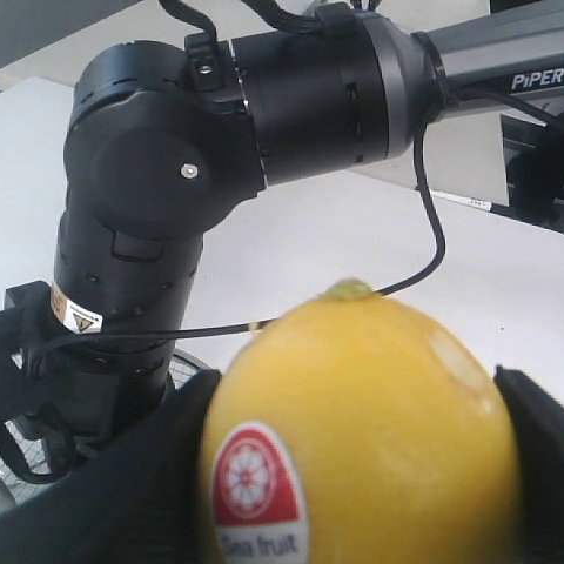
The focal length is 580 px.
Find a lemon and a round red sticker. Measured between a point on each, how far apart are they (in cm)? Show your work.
Lemon: pixel (366, 400), depth: about 8.5 cm
Round red sticker: pixel (257, 483), depth: about 8.3 cm
Offset in the image plane: about 1.9 cm
Depth offset = 8.5 - 8.3 = 0.2 cm
Straight-line distance = sqrt(offset in the image plane^2 + depth offset^2) = sqrt(1.9^2 + 0.2^2) = 1.9 cm
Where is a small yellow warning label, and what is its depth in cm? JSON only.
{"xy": [72, 310], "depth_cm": 26.1}
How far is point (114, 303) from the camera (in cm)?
25.6
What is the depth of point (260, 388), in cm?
9.0
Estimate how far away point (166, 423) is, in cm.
9.2
